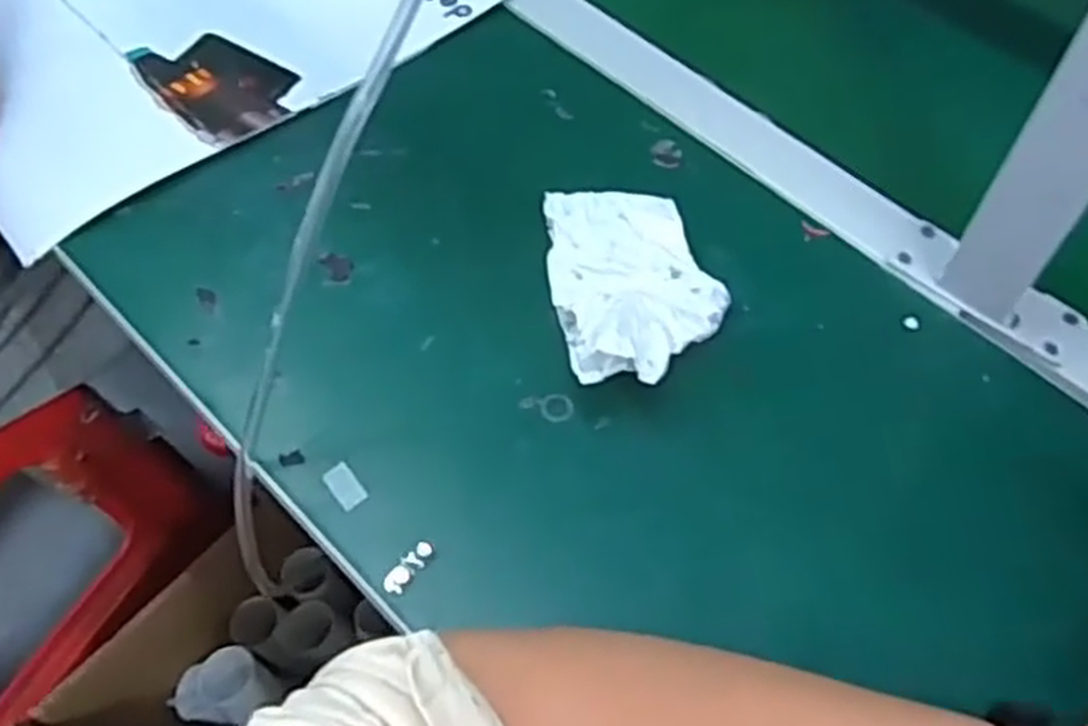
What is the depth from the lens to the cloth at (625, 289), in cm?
46.2
